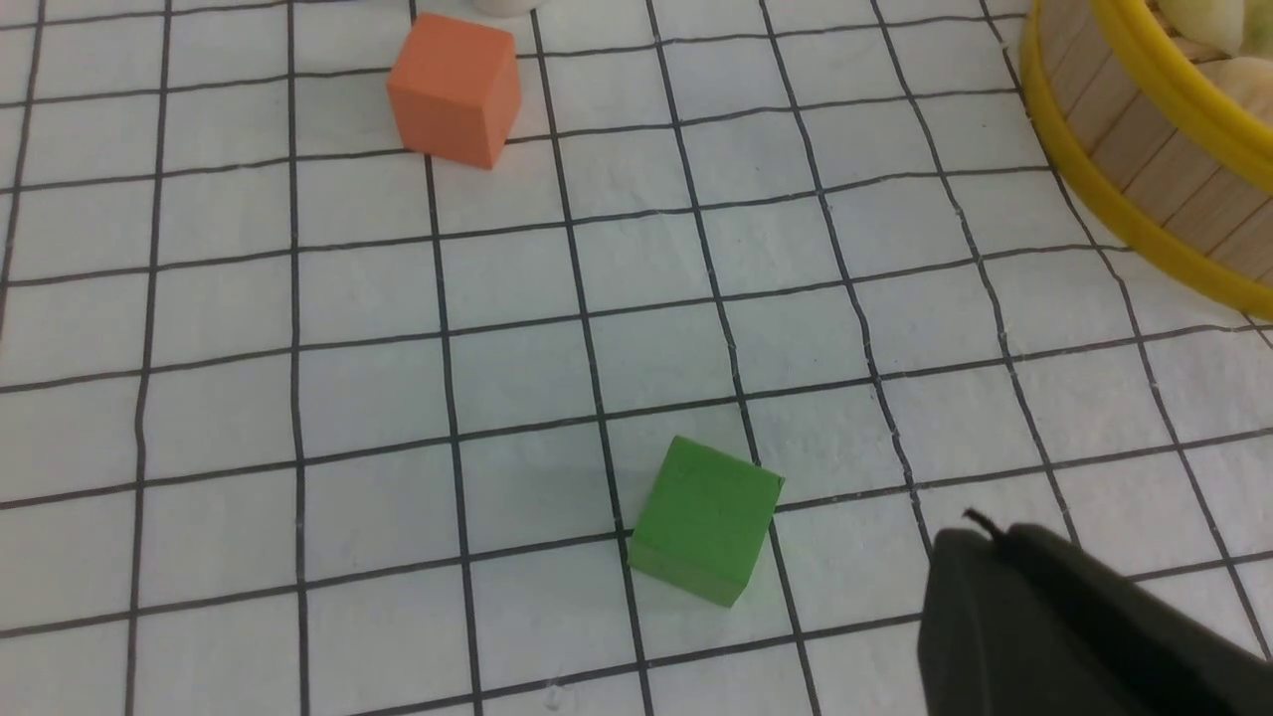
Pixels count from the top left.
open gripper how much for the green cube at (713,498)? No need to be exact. 3 cm.
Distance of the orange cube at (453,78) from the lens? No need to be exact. 31 cm.
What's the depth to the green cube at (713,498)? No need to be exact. 25 cm.
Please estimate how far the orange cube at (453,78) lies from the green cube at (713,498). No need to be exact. 17 cm.
